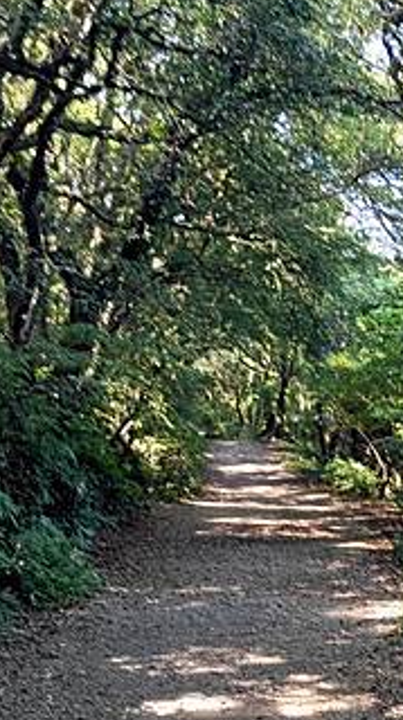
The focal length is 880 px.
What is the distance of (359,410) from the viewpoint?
1606 centimetres

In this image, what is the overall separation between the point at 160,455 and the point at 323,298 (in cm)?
624

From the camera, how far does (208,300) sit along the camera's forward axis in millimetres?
12391

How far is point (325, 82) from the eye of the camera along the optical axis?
10.3 metres

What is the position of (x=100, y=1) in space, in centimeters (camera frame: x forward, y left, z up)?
(927, 98, 351)

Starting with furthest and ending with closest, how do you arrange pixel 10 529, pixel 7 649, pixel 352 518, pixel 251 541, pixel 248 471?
pixel 248 471 > pixel 352 518 > pixel 251 541 > pixel 10 529 > pixel 7 649

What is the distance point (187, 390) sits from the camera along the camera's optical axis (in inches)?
514

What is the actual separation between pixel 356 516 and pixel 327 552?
12.8 feet

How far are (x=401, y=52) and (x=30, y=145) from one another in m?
4.84

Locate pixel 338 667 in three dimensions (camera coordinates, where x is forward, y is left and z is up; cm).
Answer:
(638, -102, -230)

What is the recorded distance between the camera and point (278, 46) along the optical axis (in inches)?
379

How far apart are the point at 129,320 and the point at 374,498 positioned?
739cm

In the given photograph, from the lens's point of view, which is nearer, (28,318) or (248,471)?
(28,318)

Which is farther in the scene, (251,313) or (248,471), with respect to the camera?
(248,471)

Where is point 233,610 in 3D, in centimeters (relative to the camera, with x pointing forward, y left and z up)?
(809, -29, -235)

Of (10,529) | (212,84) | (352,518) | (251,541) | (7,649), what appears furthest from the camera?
(352,518)

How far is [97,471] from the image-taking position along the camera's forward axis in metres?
12.5

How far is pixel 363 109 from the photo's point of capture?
11901 mm

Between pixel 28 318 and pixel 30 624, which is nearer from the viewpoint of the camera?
pixel 30 624

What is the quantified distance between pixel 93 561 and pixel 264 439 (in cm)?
3642

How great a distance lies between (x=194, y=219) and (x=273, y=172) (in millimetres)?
1310

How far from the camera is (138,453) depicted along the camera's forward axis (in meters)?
16.5

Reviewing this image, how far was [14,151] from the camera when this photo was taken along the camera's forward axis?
10366 mm
